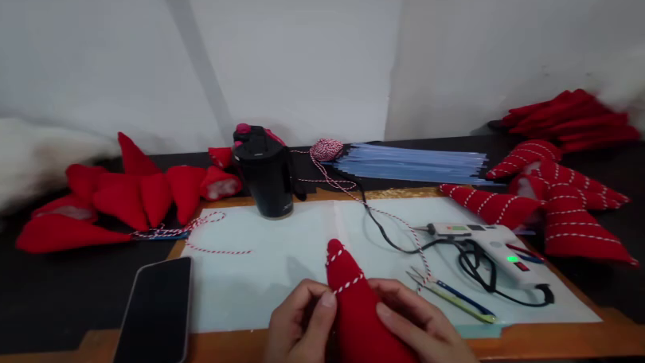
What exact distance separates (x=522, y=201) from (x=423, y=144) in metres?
0.595

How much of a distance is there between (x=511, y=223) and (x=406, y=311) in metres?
0.263

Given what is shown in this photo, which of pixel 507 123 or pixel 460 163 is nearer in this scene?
pixel 460 163

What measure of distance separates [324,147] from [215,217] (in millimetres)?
323

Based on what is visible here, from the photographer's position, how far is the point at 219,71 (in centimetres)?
54.8

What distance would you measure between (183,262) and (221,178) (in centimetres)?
22.1

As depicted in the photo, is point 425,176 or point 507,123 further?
point 507,123

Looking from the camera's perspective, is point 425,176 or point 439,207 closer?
point 439,207

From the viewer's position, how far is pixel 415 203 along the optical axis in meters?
0.501

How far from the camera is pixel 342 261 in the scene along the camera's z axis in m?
0.267

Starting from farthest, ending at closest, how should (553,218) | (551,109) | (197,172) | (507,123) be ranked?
1. (507,123)
2. (551,109)
3. (197,172)
4. (553,218)

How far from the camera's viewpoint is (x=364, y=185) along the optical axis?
0.560 m

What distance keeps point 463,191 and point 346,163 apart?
25.9cm

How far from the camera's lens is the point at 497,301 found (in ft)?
1.136

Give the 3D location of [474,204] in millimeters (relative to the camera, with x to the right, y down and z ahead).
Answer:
(264, 51, 470)

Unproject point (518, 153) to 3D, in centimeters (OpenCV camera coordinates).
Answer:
(42.2, -8.3, 57.4)

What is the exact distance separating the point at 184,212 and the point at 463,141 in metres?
0.972

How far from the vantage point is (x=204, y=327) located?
0.322 meters

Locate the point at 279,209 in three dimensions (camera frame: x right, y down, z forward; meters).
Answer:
(-0.079, 0.065, 0.463)

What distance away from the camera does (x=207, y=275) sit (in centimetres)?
38.2

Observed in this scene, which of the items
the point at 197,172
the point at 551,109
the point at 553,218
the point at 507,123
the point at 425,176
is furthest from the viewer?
the point at 507,123

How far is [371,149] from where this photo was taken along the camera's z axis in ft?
2.243

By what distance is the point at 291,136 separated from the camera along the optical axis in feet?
2.335
